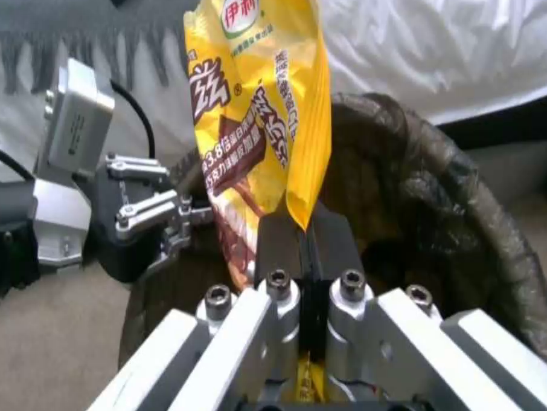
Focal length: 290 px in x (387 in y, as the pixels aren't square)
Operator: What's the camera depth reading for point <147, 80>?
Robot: 53.1 centimeters
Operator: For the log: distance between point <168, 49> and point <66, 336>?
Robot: 51.6 centimeters
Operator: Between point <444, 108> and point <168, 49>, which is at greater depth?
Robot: Point <444, 108>
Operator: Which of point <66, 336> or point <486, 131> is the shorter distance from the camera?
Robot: Point <66, 336>
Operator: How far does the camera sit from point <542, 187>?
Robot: 96.4 centimeters
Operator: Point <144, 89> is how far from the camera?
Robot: 53.8 centimeters
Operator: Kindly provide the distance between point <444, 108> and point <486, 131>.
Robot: 22.2 centimeters
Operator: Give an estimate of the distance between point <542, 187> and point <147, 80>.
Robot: 119.7 centimeters
